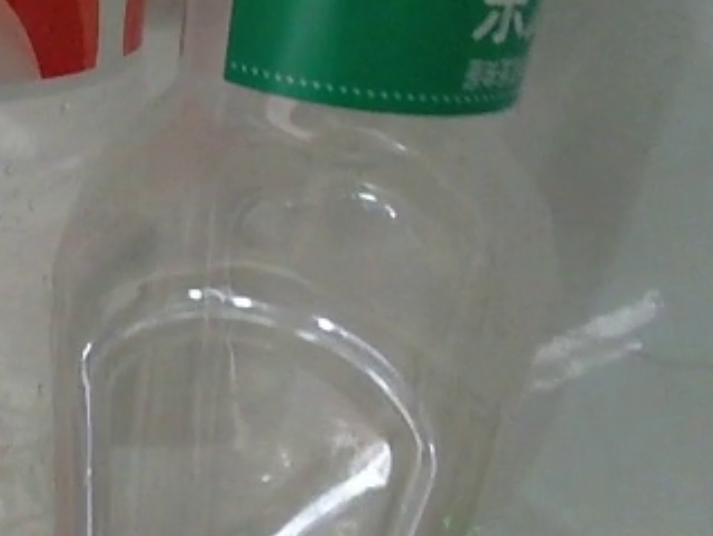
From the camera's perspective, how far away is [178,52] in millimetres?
136

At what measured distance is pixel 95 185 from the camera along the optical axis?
144mm

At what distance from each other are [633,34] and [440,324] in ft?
0.163

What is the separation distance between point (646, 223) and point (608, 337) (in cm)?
1.9

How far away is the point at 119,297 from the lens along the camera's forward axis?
0.139m

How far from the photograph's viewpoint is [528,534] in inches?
6.23

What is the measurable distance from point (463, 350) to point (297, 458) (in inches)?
1.30

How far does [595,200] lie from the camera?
0.135 m

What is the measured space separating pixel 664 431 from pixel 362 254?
5.6 cm

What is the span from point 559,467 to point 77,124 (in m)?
0.098

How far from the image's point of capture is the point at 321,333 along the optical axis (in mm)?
141

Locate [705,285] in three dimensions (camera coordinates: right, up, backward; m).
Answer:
(0.050, -0.003, -0.137)

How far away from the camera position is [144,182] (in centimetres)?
13.8

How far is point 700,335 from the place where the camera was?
140 mm

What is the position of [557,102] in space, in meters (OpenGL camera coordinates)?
(0.027, 0.023, -0.131)

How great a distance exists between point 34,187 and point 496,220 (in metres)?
0.075

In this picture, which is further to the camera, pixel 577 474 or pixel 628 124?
pixel 577 474

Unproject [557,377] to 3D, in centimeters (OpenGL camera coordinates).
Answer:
(3.1, -1.8, -14.6)

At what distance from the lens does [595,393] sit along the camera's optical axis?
0.146 metres
